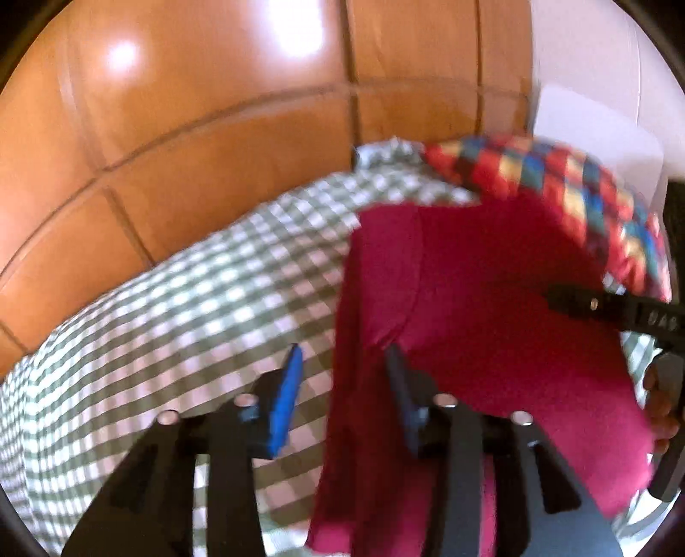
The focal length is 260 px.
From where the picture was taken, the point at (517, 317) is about 12.4 cm away.
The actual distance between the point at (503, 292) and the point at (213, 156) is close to 37.2 cm.
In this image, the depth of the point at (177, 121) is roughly 24.3 cm.
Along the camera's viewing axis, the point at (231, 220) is 38.2 cm out.
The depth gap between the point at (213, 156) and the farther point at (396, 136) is 14.5 cm.
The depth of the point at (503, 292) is 13.8 cm.
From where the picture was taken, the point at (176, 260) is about 28.4 cm away.
